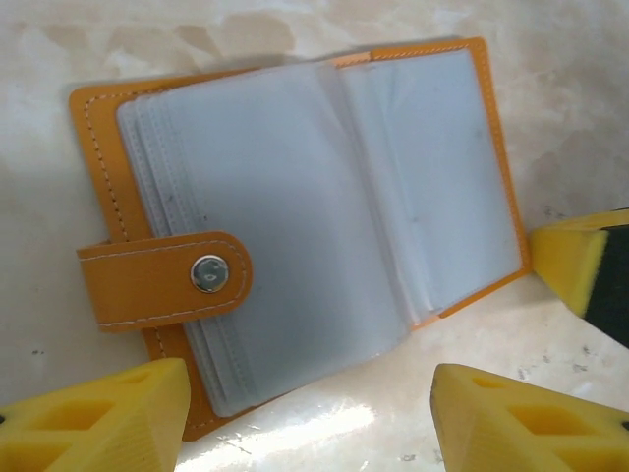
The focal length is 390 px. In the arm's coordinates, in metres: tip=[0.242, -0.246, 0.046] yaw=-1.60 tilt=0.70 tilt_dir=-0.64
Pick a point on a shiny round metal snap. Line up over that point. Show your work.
Shiny round metal snap: pixel (210, 269)
Spot straight below the gripper: (280, 363)
Gap right in the picture: about -0.022 m
Gap up in the picture: about 0.026 m
Picture right, in the arm's axes = (cos(yaw), sin(yaw)) = (cos(-1.60), sin(-1.60)) = (-0.029, -1.000)
Picture up, in the arm's axes = (-sin(yaw), cos(yaw)) = (1.000, -0.029)
Move = gap right * picture right + gap up * picture up = -0.022 * (-0.029, -1.000) + 0.026 * (1.000, -0.029) = (0.027, 0.021) m
Target = tip + move = (0.242, -0.246) + (0.027, 0.021) = (0.269, -0.225) m
Distance to move = sqrt(0.027^2 + 0.021^2) = 0.034 m
Already lined up (within 0.02 m)? 0.034 >= 0.02, so no
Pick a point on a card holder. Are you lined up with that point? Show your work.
Card holder: pixel (355, 171)
Spot straight below the gripper: (280, 363)
Gap right in the picture: about 0.024 m
Gap up in the picture: about 0.060 m
Picture right, in the arm's axes = (cos(yaw), sin(yaw)) = (cos(-1.60), sin(-1.60)) = (-0.029, -1.000)
Picture up, in the arm's axes = (-sin(yaw), cos(yaw)) = (1.000, -0.029)
Move = gap right * picture right + gap up * picture up = 0.024 * (-0.029, -1.000) + 0.060 * (1.000, -0.029) = (0.059, -0.026) m
Target = tip + move = (0.242, -0.246) + (0.059, -0.026) = (0.301, -0.272) m
Distance to move = sqrt(0.059^2 + (-0.026)^2) = 0.064 m
Lined up (within 0.02 m)? 0.064 >= 0.02, so no
